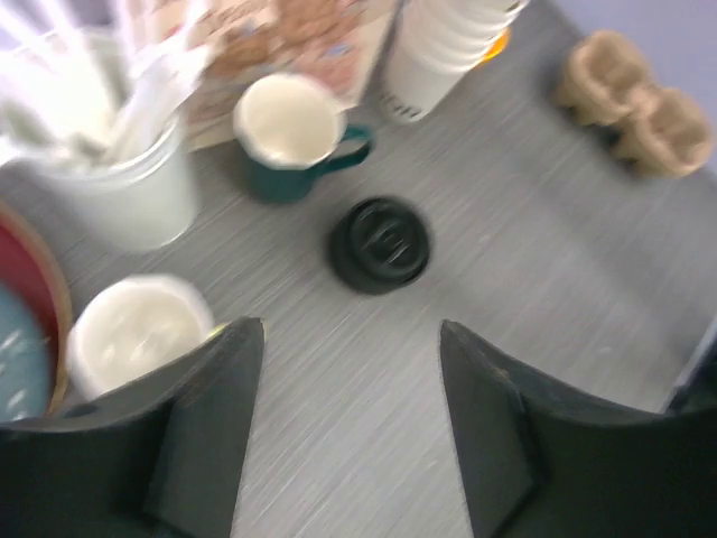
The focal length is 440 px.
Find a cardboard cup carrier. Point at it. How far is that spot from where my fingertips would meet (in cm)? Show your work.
Where the fingertips would meet: pixel (349, 325), depth ≈ 14.9 cm
Cardboard cup carrier: pixel (633, 101), depth ≈ 54.0 cm
Ahead = object depth − fingertip depth = 54.0 − 14.9 = 39.1 cm
Right of the fingertips ≈ 34.4 cm
Down from the fingertips ≈ -22.9 cm
Total distance = √(ahead² + right² + down²) = √(39.1² + 34.4² + (-22.9)²) = 56.9 cm
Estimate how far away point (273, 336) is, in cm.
41.3
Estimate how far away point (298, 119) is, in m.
0.368
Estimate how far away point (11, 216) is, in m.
0.360
